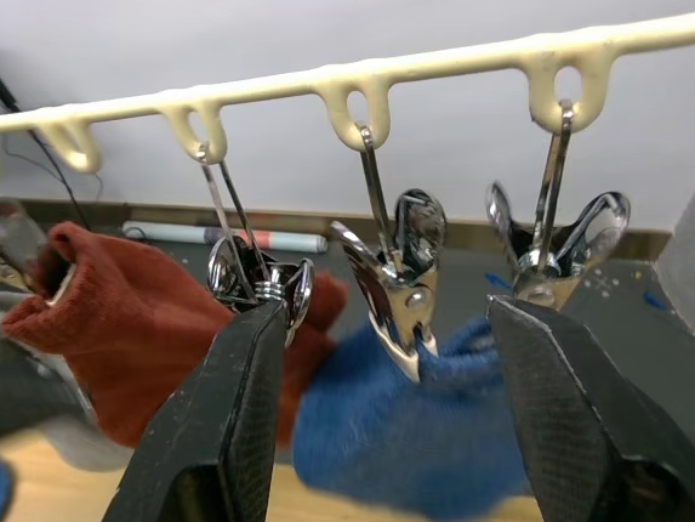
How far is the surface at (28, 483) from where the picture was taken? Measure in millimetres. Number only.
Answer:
336
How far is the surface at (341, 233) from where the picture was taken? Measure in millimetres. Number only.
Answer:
145
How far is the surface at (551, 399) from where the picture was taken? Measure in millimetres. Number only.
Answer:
75
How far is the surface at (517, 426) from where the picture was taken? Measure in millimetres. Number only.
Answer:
90
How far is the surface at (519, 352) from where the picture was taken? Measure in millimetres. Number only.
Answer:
89
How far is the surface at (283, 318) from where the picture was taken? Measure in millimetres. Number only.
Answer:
97
